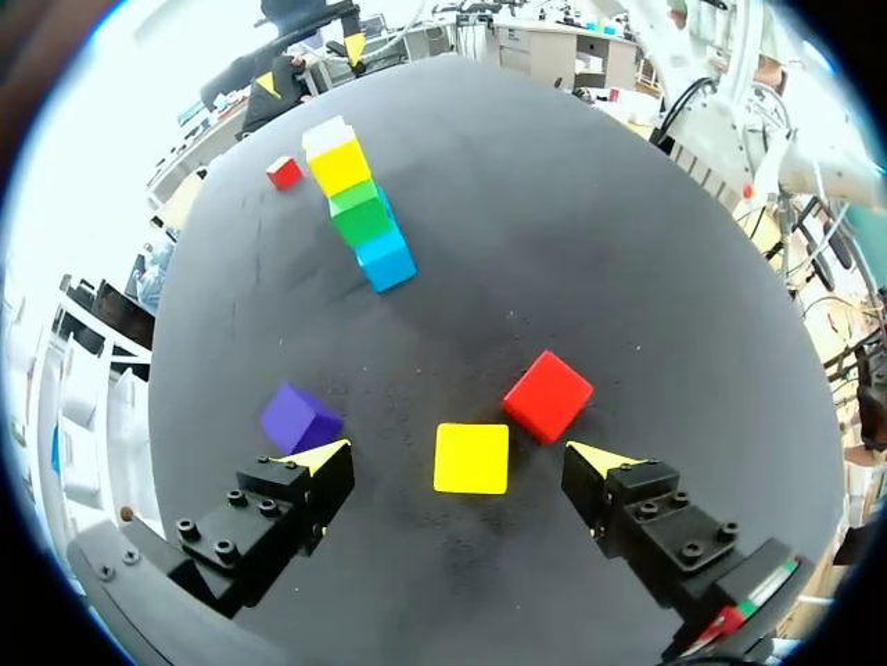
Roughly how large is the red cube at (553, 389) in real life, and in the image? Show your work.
True span: about 3.4 cm
Edges: (524, 426), (571, 369)
Span in the image = sqrt((571 - 524)^2 + (426 - 369)^2) = 74 px
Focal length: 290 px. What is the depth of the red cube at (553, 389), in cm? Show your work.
Distance = focal length * true span / span in the image = 290 * 3.4 / 74 = 13.3 cm
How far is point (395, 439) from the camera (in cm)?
15.2
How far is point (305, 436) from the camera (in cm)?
13.2
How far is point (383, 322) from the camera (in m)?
0.182
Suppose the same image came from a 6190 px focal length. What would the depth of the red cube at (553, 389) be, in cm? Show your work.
Distance = focal length * true span / span in the image = 6190 * 3.4 / 74 = 284.4 cm
